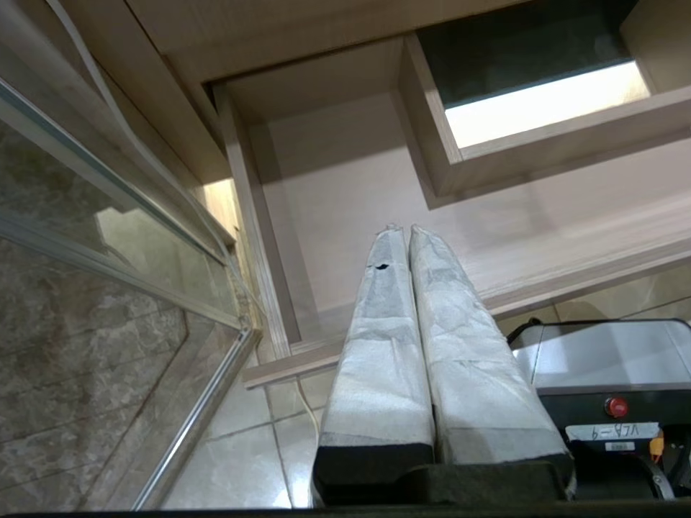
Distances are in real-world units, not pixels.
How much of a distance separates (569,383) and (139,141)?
63.3 cm

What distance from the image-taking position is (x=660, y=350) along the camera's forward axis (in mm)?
644

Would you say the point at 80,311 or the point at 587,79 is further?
the point at 80,311

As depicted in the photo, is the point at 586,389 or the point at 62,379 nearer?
the point at 586,389

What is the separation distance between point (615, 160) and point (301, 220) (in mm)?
490

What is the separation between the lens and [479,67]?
0.793 metres

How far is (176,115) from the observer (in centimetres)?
58.3

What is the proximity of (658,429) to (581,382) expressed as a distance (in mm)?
122

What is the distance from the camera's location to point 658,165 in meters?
0.700

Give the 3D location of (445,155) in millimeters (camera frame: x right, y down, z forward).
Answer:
(128, -132, 593)

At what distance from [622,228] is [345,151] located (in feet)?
1.407

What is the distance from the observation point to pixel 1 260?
926mm

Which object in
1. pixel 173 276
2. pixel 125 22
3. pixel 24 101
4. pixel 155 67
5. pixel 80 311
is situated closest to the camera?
pixel 24 101

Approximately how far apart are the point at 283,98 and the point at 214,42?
182 mm

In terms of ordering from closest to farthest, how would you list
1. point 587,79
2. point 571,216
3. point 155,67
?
point 155,67 → point 571,216 → point 587,79

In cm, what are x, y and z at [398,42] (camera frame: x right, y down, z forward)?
(7.2, -28.9, 62.8)

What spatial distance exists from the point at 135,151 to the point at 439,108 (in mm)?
372

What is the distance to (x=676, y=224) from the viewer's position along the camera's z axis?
0.675m

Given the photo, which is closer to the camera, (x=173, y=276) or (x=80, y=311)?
(x=173, y=276)

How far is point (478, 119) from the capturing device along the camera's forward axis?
30.10 inches

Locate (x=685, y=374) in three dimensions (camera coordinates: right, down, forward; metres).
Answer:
(0.484, 0.164, 0.637)

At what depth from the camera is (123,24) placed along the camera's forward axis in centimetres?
44.4

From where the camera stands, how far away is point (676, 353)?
0.644m
